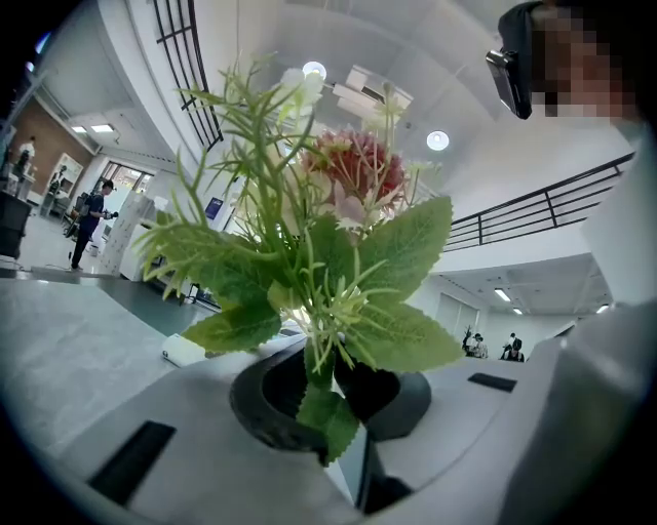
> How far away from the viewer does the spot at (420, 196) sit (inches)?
about 161.6 in
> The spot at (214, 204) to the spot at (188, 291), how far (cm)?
about 181.5 cm
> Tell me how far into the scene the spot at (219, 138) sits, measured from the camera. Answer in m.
about 2.736 m
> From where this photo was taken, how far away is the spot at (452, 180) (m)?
about 3.675 m
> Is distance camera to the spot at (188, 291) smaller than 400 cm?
yes
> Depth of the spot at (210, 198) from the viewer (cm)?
about 269.7 cm
